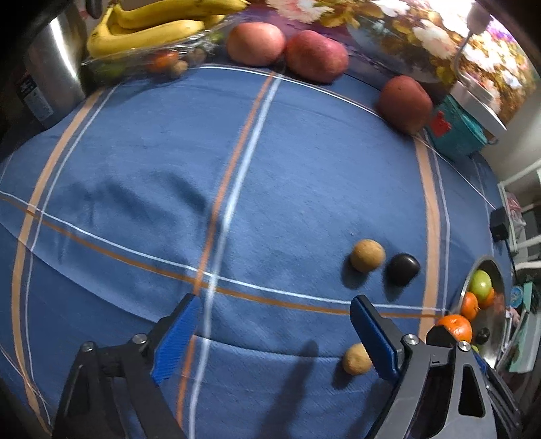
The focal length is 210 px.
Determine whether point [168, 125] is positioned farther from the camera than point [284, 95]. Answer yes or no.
no
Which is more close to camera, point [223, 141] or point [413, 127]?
point [223, 141]
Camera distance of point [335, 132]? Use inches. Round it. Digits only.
7
